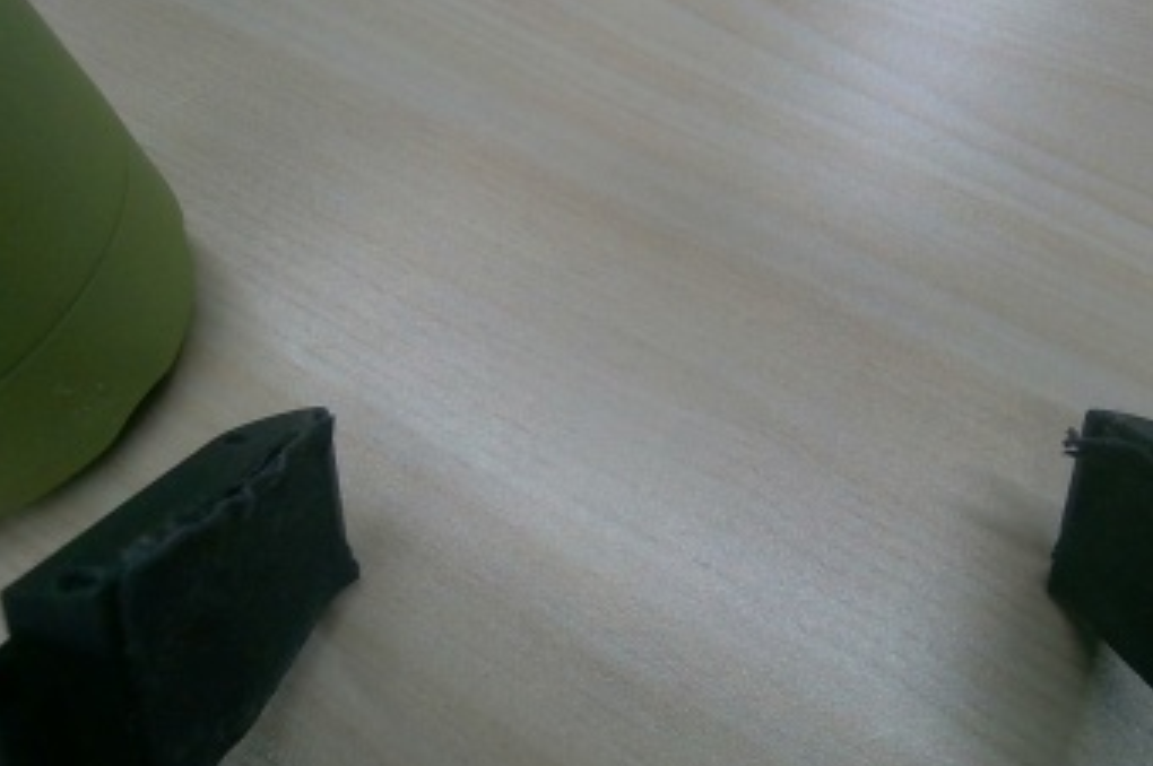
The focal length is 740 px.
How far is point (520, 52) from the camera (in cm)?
14.2
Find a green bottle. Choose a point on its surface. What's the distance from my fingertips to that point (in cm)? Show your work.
Where the fingertips would meet: at (687, 425), depth ~ 11.2 cm
Green bottle: at (49, 238), depth ~ 8.0 cm
Ahead = object depth - fingertip depth = 8.0 - 11.2 = -3.2 cm
Right of the fingertips ~ -7.2 cm
Down from the fingertips ~ -2.2 cm
Distance = sqrt(ahead**2 + right**2 + down**2) = sqrt((-3.2)**2 + (-7.2)**2 + (-2.2)**2) = 8.2 cm
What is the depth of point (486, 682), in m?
0.09
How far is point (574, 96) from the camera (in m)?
0.14
